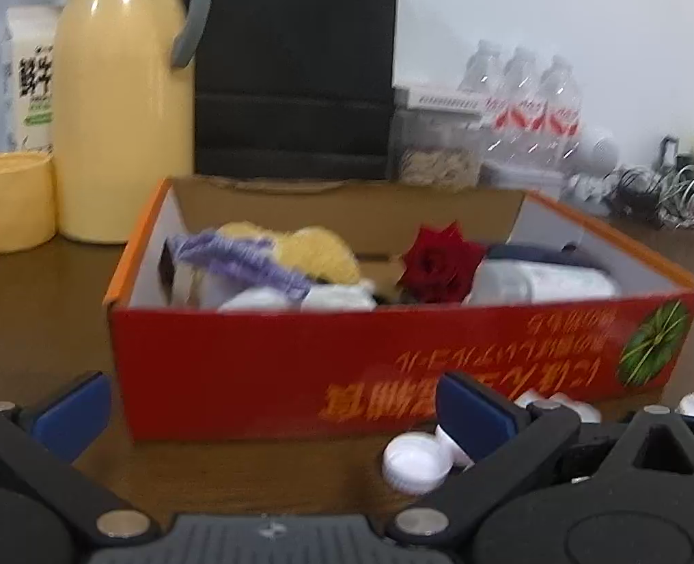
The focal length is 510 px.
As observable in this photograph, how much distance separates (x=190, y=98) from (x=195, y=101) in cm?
10.4

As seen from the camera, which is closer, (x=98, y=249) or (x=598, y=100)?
(x=98, y=249)

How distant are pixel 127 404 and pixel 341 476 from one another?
97 mm

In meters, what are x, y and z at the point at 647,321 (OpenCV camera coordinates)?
(0.169, 0.024, 0.250)

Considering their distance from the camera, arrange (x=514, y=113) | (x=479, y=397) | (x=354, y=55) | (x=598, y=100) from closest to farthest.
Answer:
(x=479, y=397) < (x=354, y=55) < (x=514, y=113) < (x=598, y=100)

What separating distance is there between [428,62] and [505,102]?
0.120 m

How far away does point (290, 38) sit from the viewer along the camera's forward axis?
52.1 cm

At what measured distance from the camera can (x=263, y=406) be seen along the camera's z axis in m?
0.211

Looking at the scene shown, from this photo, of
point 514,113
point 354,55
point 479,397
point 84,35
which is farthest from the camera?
point 514,113

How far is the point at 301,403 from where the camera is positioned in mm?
215

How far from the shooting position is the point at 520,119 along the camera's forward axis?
66.5cm

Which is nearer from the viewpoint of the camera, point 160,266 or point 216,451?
point 216,451

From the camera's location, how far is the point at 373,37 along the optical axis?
20.80 inches

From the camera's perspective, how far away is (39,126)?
0.441 metres

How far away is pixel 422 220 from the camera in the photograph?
17.40 inches

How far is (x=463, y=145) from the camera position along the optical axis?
0.585m

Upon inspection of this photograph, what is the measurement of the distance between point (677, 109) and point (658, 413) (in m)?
0.931

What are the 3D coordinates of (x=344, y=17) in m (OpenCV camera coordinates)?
(0.004, -0.293, 0.517)

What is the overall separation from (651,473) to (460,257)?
0.874ft

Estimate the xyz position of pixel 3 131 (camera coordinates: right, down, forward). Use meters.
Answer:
(-0.484, -0.212, 0.584)

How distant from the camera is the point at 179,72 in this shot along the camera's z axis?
0.401 m

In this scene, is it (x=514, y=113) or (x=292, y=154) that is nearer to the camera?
(x=292, y=154)

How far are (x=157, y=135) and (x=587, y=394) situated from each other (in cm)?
38.5
